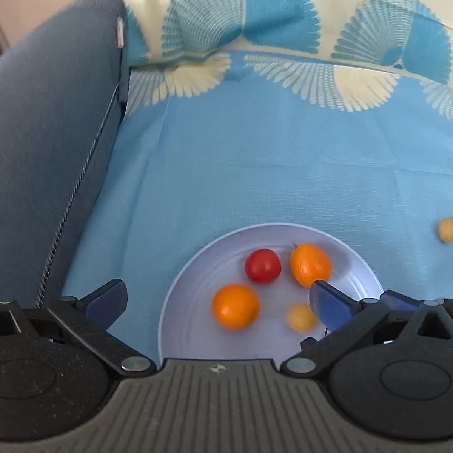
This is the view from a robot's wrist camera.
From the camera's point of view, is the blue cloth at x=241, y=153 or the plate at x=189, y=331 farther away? The blue cloth.
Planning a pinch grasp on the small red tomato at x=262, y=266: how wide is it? 0.032 m.
